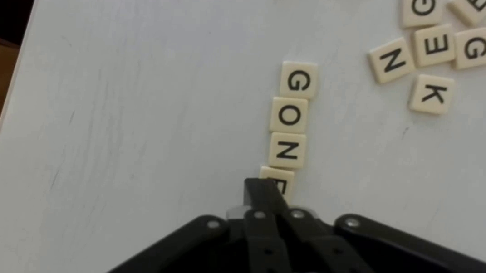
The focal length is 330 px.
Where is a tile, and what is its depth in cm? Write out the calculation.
Location: (390, 57)
Edges: (384, 44), (398, 77)
Span in pixels = sqrt((398 - 384)**2 + (77 - 44)**2) = 36 px
Physical span ~ 1.9 cm
Depth = focal length * physical span / span in pixels = 330 * 1.9 / 36 = 17.4 cm
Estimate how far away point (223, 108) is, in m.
0.182
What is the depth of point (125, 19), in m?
0.178
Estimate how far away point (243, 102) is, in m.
0.181
